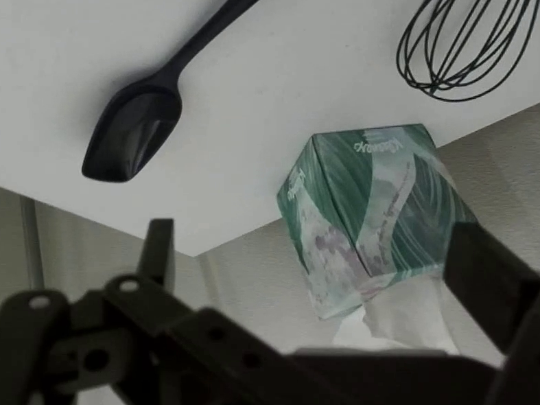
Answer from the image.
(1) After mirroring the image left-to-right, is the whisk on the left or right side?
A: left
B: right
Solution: A
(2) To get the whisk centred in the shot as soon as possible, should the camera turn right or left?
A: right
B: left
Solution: A
